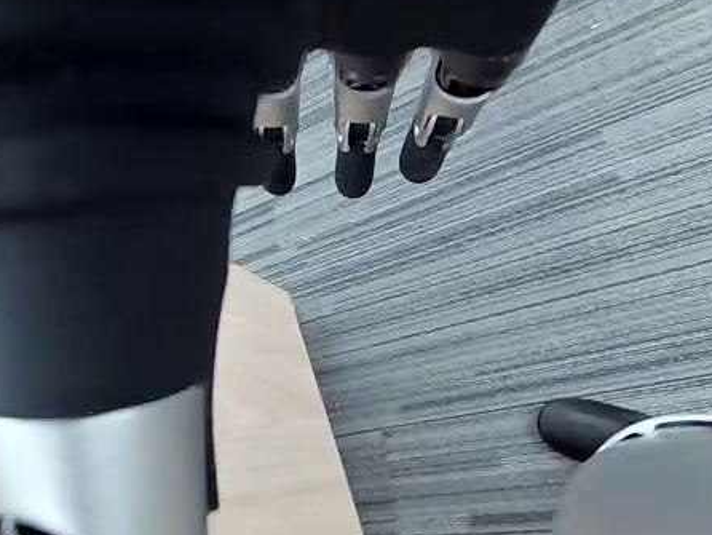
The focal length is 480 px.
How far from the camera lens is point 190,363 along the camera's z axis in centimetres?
5.9

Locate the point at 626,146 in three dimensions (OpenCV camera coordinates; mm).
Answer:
(311, -140, 624)

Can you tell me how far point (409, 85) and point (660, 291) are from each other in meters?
0.45

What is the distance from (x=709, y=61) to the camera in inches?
24.15

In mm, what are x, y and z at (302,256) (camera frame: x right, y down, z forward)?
(-88, -18, 779)

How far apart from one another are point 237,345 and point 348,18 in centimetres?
50.8

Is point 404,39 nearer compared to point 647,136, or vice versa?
point 404,39

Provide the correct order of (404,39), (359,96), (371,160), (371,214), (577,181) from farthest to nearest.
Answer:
1. (371,214)
2. (577,181)
3. (371,160)
4. (359,96)
5. (404,39)

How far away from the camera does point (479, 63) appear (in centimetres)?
10.8

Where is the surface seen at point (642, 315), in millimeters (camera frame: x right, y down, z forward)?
(306, 54, 567)

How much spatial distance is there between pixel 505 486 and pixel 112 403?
60.5cm

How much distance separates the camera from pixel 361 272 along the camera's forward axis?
28.59 inches

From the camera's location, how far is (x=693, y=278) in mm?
558

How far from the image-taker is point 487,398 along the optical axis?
1.984ft

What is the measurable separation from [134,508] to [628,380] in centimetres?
60.0

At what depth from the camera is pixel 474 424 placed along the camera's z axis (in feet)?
1.98

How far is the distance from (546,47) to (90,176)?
0.77 meters

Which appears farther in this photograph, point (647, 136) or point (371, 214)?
point (371, 214)

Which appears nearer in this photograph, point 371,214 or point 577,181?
point 577,181

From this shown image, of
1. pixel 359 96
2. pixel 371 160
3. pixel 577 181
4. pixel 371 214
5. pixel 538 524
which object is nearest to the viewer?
pixel 359 96

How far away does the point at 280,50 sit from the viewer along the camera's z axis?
62mm

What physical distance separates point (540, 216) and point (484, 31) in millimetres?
593

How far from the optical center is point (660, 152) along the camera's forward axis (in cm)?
60.8
